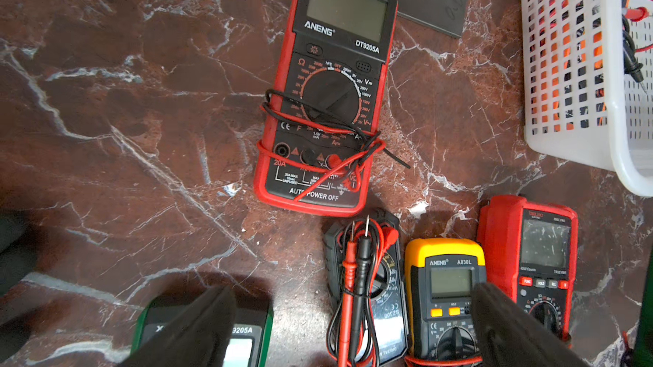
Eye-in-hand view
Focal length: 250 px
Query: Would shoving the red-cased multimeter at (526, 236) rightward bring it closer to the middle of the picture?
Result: no
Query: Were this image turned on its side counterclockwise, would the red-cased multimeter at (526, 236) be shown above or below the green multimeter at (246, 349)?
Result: above
